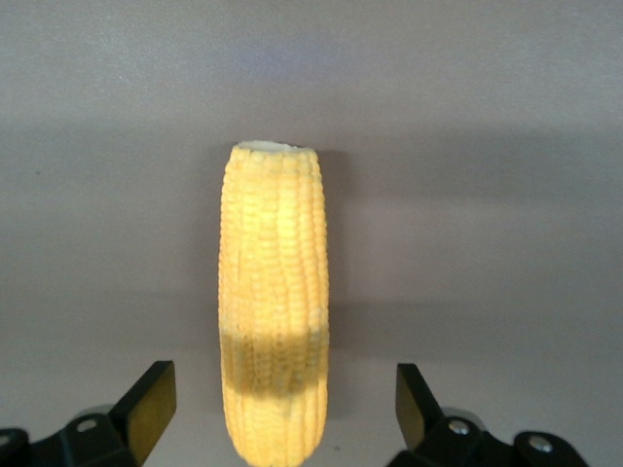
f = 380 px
What's the depth to the spot at (596, 226) (metres)? Leave out the unit.
0.176
Give the 3D distance separating the spot at (391, 190) and the spot at (548, 271). Report lengths in metres. Leave out the unit.
0.089
Calculate the distance from the spot at (457, 243) to the spot at (304, 40). Report lengths in metres. Leave out the unit.
0.116
